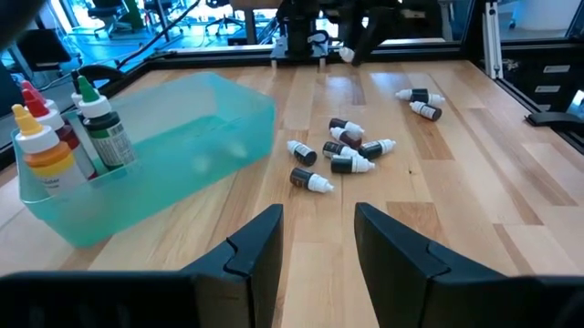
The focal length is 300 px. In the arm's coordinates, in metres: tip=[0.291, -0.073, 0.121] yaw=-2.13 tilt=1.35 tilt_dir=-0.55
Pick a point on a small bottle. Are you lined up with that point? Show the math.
Small bottle: at (305, 179)
Going straight down, the gripper lands: below the image
Error right in the image ~ -0.001 m
Error up in the image ~ 0.172 m
Image right, in the arm's axes = (cos(yaw), sin(yaw)) = (cos(-2.13), sin(-2.13)) = (-0.531, -0.848)
Image up, in the arm's axes = (-sin(yaw), cos(yaw)) = (0.848, -0.531)
Move = error right * image right + error up * image up = -0.001 * (-0.531, -0.848) + 0.172 * (0.848, -0.531) = (0.146, -0.090) m
New position = tip + move = (0.291, -0.073) + (0.146, -0.090) = (0.437, -0.163) m
Distance to move = sqrt(0.146**2 + (-0.090)**2) = 0.172 m
Lined up (within 0.02 m)? 0.172 >= 0.02, so no
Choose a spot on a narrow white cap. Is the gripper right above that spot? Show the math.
Narrow white cap: at (96, 108)
Going straight down, the gripper lands: below the image
Error right in the image ~ -0.218 m
Error up in the image ~ 0.207 m
Image right, in the arm's axes = (cos(yaw), sin(yaw)) = (cos(-2.13), sin(-2.13)) = (-0.531, -0.848)
Image up, in the arm's axes = (-sin(yaw), cos(yaw)) = (0.848, -0.531)
Move = error right * image right + error up * image up = -0.218 * (-0.531, -0.848) + 0.207 * (0.848, -0.531) = (0.291, 0.075) m
New position = tip + move = (0.291, -0.073) + (0.291, 0.075) = (0.582, 0.002) m
Distance to move = sqrt(0.291**2 + 0.075**2) = 0.301 m
Lined up (within 0.02 m)? 0.301 >= 0.02, so no
